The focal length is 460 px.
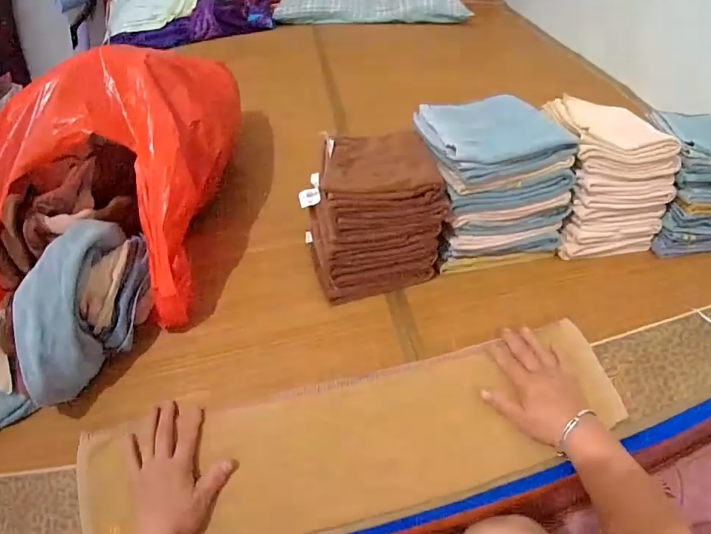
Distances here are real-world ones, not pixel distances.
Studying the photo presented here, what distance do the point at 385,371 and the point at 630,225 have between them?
41.8 cm

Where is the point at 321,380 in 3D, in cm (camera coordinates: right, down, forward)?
(-4.2, 12.8, 51.7)

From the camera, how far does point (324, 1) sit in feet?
4.70

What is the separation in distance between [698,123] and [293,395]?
0.74 metres

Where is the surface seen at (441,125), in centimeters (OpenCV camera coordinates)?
(10.4, -18.7, 57.5)

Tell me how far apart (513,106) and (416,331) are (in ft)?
1.08

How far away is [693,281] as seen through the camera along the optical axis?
1.861ft

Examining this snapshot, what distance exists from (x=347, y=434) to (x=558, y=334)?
28.4 centimetres

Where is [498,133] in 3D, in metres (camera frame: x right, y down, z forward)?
(0.170, -0.170, 0.533)

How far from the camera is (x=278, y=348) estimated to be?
0.55m

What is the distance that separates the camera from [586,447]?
37.8 cm

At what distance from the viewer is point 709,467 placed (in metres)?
0.74

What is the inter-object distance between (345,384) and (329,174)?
0.805ft

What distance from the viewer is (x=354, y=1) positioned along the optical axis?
142.3 centimetres

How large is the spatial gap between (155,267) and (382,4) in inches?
52.26

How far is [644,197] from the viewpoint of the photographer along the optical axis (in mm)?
562

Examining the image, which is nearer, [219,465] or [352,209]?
[219,465]

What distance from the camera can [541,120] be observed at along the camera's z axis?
53.8 cm

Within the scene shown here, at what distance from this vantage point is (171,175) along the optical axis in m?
0.51
